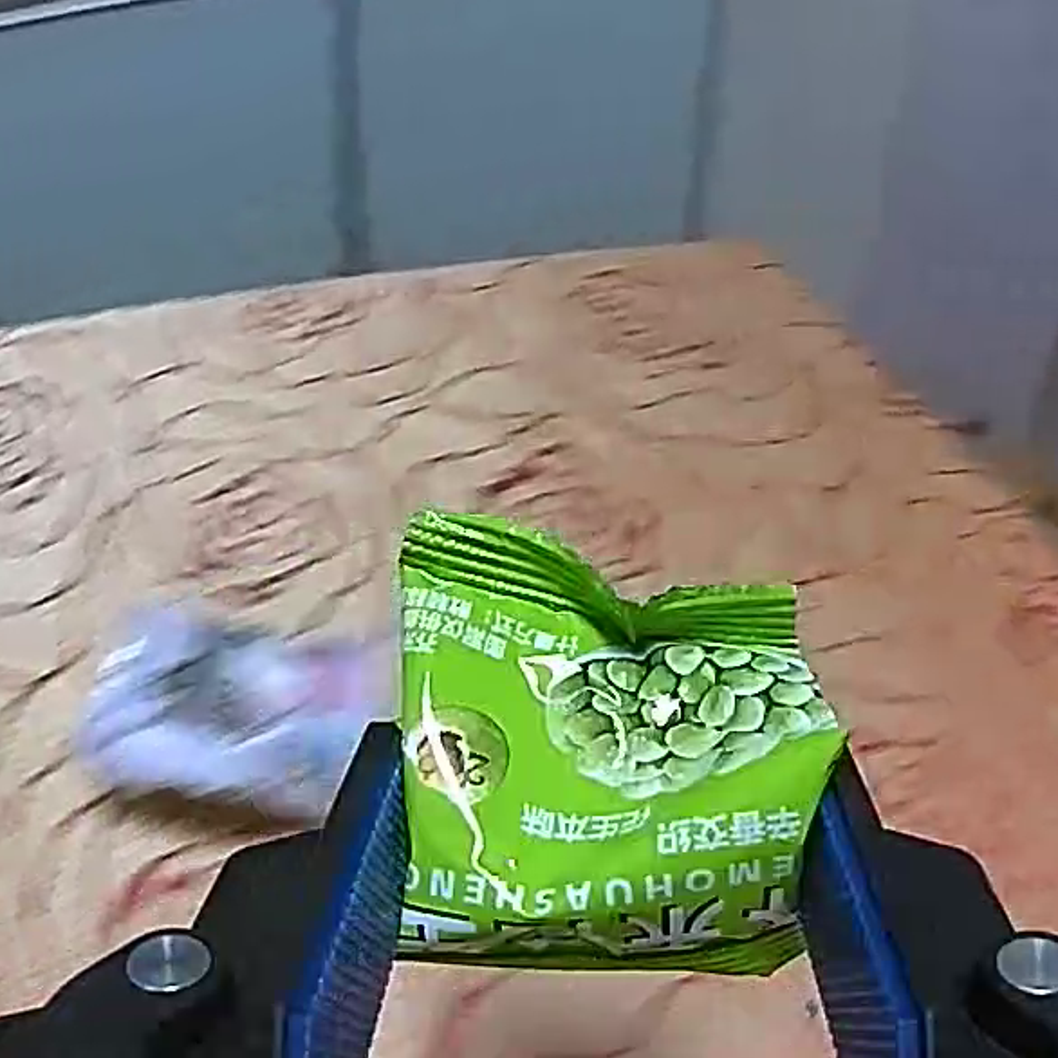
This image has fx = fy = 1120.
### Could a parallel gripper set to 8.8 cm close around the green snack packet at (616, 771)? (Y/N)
Y

